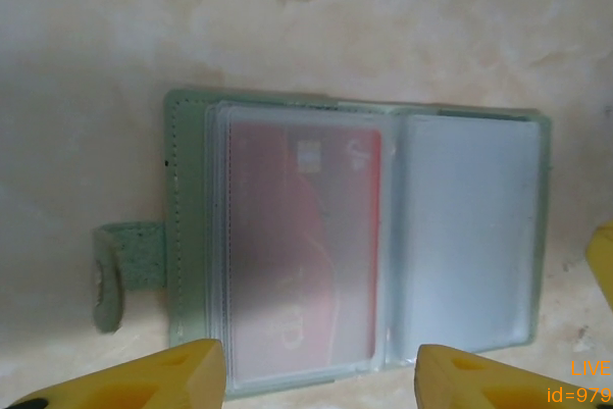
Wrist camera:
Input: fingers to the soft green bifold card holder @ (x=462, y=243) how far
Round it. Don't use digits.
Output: Nine centimetres.
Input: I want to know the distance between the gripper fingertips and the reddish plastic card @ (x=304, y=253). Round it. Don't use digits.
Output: Five centimetres.
